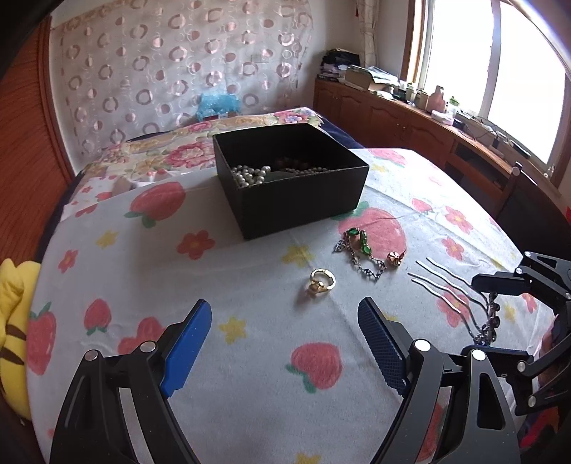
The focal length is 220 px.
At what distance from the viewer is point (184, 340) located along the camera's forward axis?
0.245ft

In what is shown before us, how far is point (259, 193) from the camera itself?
6.45 inches

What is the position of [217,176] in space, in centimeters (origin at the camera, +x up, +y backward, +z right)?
(7.2, -27.0, -8.8)

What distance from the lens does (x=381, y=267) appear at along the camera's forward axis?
18.2cm

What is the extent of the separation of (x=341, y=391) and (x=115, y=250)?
0.782 ft

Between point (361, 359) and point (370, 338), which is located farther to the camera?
point (361, 359)

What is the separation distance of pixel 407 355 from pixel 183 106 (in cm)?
211.8

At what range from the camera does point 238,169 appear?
271 mm

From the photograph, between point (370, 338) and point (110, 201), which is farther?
point (110, 201)

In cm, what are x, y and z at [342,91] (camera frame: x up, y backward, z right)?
(123.9, -160.7, 49.9)

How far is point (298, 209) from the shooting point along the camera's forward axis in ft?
0.640

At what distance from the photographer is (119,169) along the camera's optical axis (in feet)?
2.619

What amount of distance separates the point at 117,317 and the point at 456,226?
0.390 meters

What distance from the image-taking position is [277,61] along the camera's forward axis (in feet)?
5.136

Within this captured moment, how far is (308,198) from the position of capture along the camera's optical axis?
0.189 metres

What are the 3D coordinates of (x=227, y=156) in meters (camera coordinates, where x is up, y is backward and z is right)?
(0.093, -0.255, -0.071)

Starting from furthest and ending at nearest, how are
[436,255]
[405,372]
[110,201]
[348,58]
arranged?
[348,58], [110,201], [436,255], [405,372]

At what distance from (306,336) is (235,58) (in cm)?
211.5

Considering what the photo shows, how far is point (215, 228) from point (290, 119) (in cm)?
124.3

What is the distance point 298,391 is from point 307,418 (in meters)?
0.020

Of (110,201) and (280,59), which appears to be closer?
(110,201)

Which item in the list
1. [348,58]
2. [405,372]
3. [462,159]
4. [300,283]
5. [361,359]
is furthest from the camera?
[348,58]

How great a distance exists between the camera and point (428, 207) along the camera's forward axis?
0.254 metres
